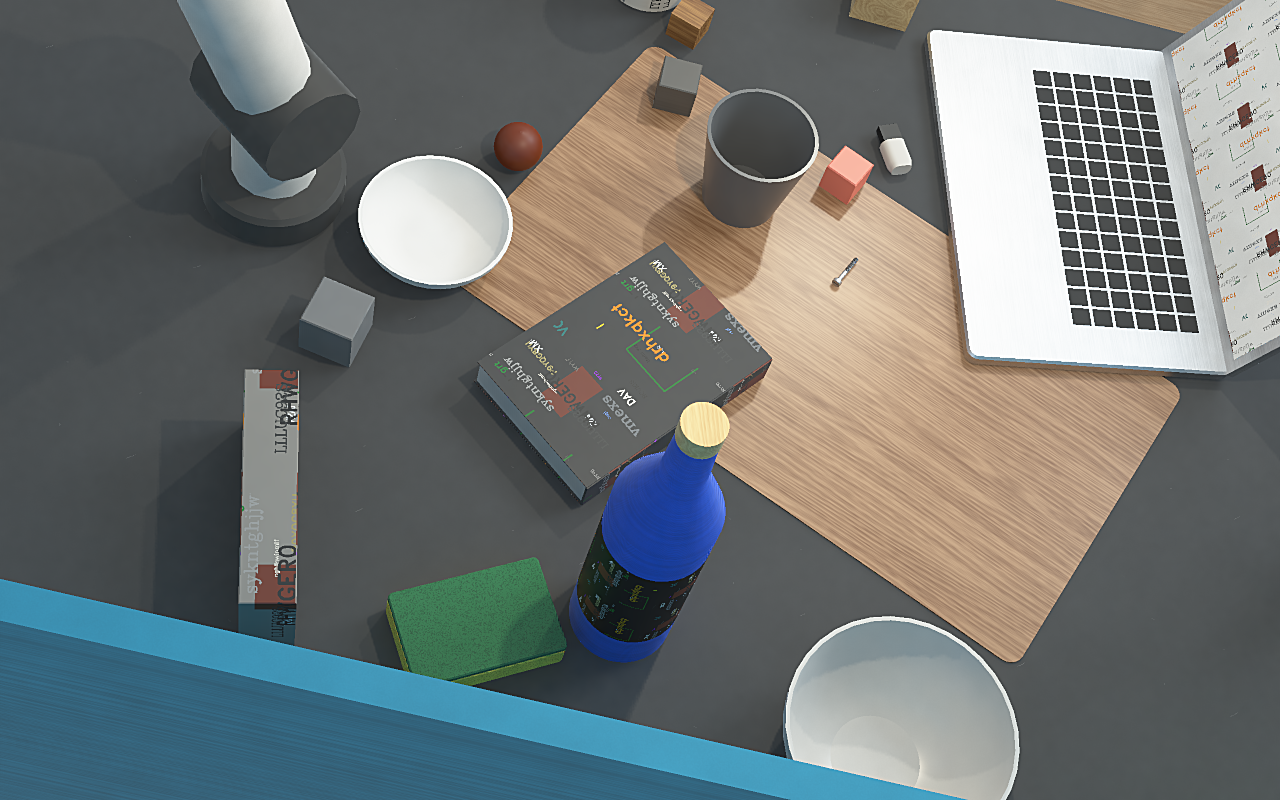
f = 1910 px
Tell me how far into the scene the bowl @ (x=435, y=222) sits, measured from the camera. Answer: about 5.0 feet
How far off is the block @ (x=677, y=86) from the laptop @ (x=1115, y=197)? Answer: about 1.3 feet
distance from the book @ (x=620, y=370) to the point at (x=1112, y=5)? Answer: about 5.1 feet
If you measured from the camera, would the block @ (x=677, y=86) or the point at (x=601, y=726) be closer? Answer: the point at (x=601, y=726)
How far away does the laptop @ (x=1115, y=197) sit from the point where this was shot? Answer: about 5.4 feet
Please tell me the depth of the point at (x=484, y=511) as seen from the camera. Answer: about 4.6 feet
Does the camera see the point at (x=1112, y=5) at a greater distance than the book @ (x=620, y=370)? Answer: yes
